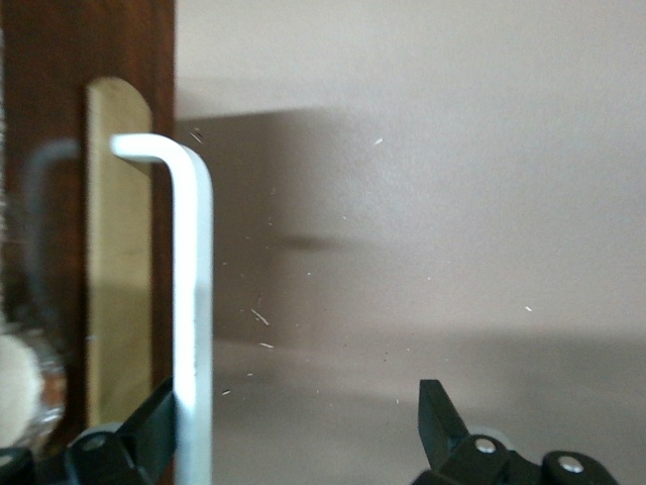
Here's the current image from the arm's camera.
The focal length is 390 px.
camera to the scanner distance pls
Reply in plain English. I'd need a view that shows the scanner, and this one doesn't.
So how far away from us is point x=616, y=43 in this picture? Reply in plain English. Point x=616, y=43 sits 9.0 in from the camera.
